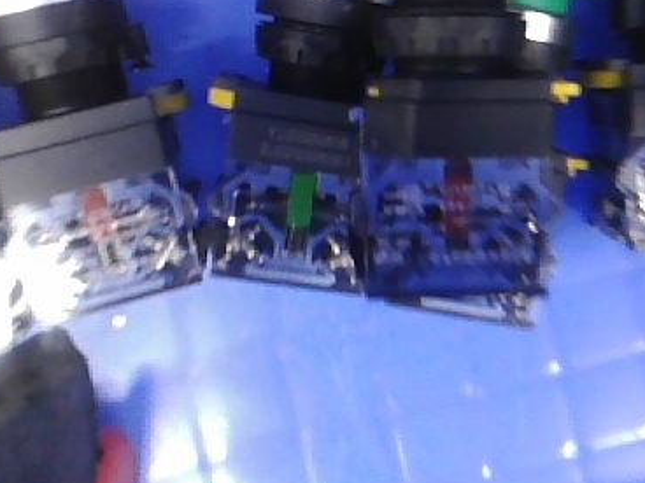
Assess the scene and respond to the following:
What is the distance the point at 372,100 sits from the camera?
149mm

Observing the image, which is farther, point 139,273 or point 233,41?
point 233,41

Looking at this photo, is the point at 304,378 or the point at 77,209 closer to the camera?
the point at 77,209

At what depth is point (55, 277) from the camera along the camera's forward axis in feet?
0.572

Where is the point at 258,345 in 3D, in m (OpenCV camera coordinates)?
(-0.015, 0.024, 0.206)

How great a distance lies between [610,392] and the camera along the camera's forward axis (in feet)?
0.693

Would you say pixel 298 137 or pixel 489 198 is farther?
pixel 298 137

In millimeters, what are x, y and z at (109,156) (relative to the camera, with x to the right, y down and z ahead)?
(-41, -17, 171)

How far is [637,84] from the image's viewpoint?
0.564ft

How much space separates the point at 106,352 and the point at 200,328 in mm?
22

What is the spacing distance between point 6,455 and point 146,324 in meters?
0.118

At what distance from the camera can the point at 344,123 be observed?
17.2cm

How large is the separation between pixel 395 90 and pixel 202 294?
0.262ft

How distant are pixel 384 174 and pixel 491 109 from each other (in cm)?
2.1

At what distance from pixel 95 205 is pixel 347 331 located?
67 millimetres

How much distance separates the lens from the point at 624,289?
20.8 centimetres

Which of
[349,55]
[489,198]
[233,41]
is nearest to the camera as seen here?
[489,198]

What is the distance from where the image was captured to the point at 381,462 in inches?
8.30

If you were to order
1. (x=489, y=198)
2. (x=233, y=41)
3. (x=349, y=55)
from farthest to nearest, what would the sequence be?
(x=233, y=41) > (x=349, y=55) > (x=489, y=198)

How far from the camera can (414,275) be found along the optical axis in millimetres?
147

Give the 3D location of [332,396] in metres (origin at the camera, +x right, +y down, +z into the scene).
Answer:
(0.002, 0.037, 0.208)

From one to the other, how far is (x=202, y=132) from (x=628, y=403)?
12.3 centimetres

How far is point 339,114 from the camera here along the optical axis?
0.563 feet
